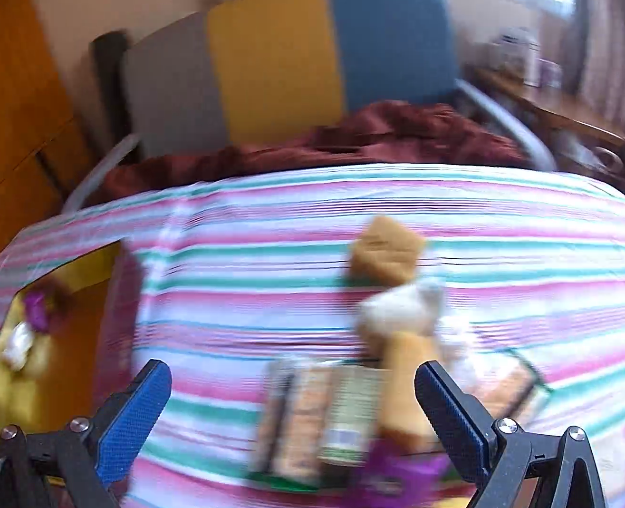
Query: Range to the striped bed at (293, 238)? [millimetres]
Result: 326mm
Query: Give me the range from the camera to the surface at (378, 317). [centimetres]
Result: 19.4cm
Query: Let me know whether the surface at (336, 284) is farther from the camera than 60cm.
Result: no
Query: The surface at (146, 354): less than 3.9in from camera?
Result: no
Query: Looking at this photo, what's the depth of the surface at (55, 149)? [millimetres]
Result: 870mm
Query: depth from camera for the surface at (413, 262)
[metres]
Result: 0.258m
